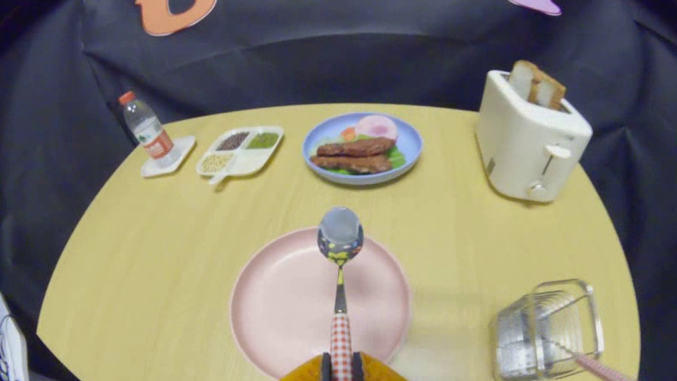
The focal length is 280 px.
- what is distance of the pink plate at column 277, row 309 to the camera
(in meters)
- Maybe 0.281 m.
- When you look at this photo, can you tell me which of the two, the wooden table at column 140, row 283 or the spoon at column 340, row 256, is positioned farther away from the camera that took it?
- The wooden table lies farther out.
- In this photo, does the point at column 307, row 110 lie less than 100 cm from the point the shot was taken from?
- yes
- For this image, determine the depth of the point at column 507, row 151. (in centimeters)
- Close to 33.3 cm.
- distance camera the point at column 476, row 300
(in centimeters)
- Looks like 27.0 cm.
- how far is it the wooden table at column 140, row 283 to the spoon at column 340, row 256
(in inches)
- Around 14.0 in, point to point.
